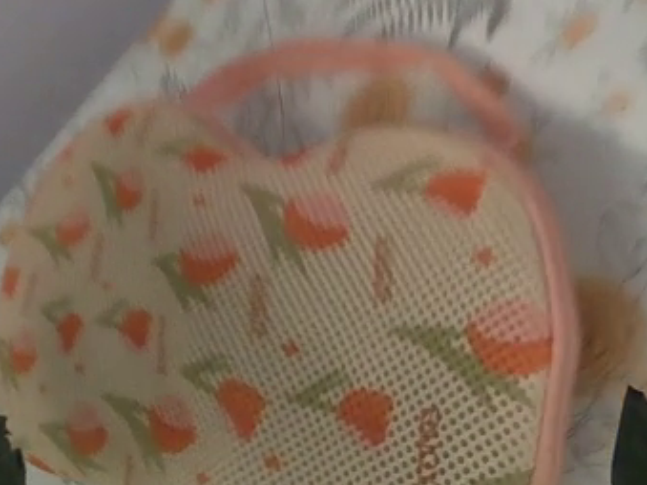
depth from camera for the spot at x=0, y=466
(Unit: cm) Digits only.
9.3
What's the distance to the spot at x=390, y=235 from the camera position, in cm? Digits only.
27.5
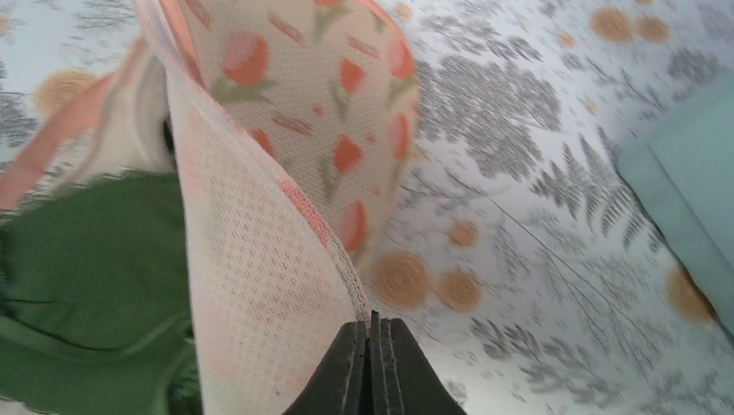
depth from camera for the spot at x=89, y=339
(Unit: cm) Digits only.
18.0
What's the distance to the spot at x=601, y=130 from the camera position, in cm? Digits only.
29.8
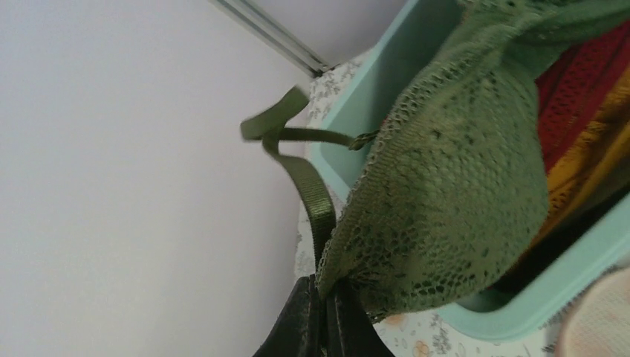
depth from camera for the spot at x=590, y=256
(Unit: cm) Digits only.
13.8
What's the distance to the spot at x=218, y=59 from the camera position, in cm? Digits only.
45.7
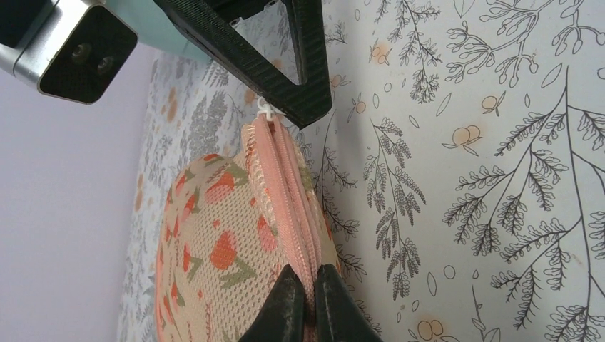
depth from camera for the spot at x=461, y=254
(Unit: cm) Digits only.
14.8
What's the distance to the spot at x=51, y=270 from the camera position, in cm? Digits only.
47.9
